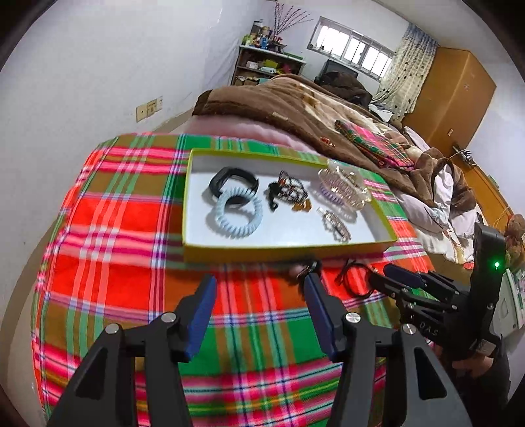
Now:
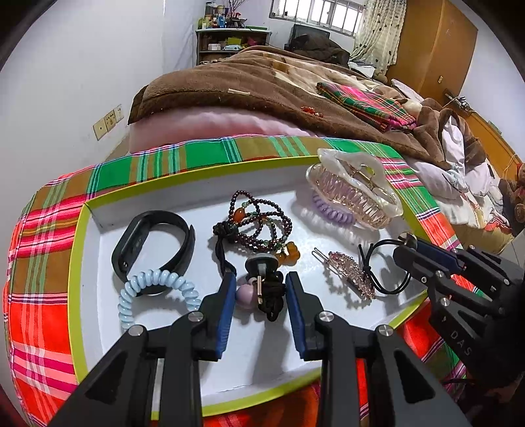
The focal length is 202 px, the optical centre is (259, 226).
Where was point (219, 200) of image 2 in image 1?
[268, 174]
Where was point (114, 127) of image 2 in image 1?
[153, 115]
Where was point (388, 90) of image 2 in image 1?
[397, 135]
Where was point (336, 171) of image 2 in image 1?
[335, 171]
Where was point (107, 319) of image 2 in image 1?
[195, 213]
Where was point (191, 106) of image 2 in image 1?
[245, 117]
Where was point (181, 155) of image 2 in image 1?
[245, 144]
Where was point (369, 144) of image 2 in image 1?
[364, 170]
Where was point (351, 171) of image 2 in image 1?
[344, 175]
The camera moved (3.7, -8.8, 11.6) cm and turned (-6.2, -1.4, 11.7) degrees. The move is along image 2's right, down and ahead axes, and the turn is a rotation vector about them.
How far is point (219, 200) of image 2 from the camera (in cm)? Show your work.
Same point in image 1: (268, 174)
Lens distortion: small
With the camera's turn undone = (268, 174) rotated by (6.2, 1.4, -11.7) degrees = (260, 149)
Shift in y = 149 - 200 = -51 px
Pixels from centre = 149 - 226 = -77 px
Depth = (focal length * move down - pixels from centre * move ahead) / shift = (202 * (-8.8) - (-77) * 11.6) / (-51) = (-1777.6 - (-893.2)) / (-51) = -884.4 / (-51) = 17.3 cm
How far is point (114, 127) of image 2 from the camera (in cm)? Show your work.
Same point in image 1: (153, 115)
Lens distortion: too large to triangulate
Estimated depth ≈ 79.2 cm
